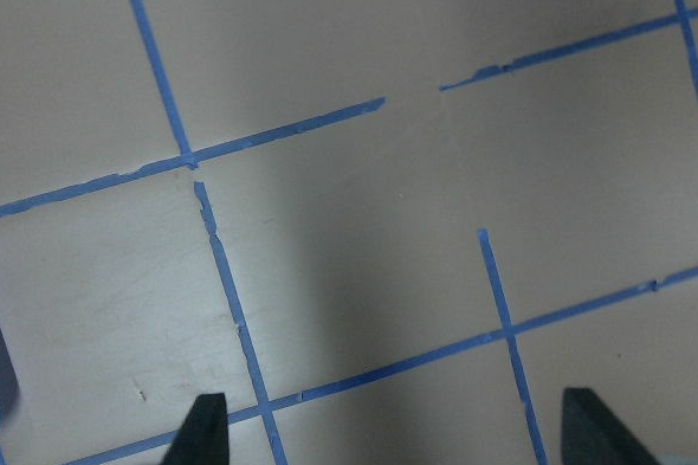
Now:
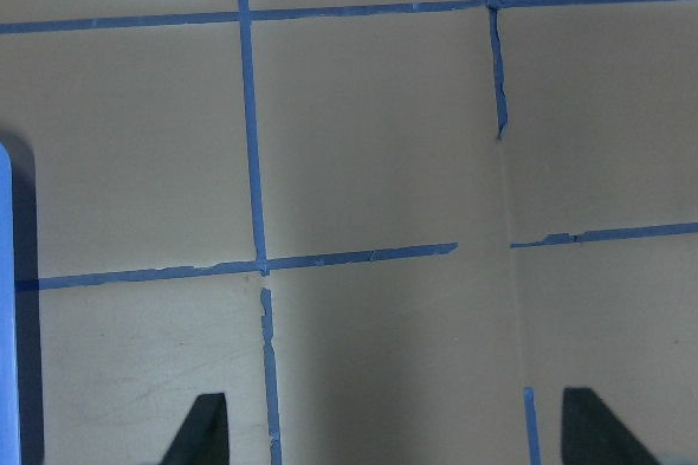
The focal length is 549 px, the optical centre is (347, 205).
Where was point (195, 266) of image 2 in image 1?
[120, 173]
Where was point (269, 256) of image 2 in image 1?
[193, 148]
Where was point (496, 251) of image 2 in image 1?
[426, 98]
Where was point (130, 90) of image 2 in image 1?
[4, 0]
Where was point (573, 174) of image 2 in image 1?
[493, 1]
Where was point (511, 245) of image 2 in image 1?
[441, 88]
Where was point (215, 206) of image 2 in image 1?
[126, 107]
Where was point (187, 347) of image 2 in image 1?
[132, 254]
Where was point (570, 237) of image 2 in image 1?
[500, 68]
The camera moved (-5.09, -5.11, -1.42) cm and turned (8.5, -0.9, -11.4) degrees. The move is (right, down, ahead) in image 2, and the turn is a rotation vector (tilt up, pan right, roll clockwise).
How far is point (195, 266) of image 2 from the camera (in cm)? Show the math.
Match in image 1: (120, 173)
Lens distortion: small
Without the rotation = (120, 173) rotated by (-8.5, 0.9, 11.4) degrees = (133, 211)
Parallax in x = 133 - 195 = -62 px
Pixels from centre = 133 - 347 = -214 px
Depth = (focal length * move right - pixels from centre * move ahead) / parallax = (549 * (-5.09) - (-214) * (-1.42)) / (-62) = (-2794.41 - 303.88) / (-62) = -3098.29 / (-62) = 50.0 cm
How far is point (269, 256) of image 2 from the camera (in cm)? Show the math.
Match in image 1: (193, 148)
Lens distortion: small
Without the rotation = (193, 148) rotated by (-8.5, 0.9, 11.4) degrees = (210, 201)
Parallax in x = 210 - 269 = -59 px
Pixels from centre = 210 - 347 = -137 px
Depth = (focal length * move right - pixels from centre * move ahead) / parallax = (549 * (-5.09) - (-137) * (-1.42)) / (-59) = (-2794.41 - 194.54) / (-59) = -2988.95 / (-59) = 50.7 cm
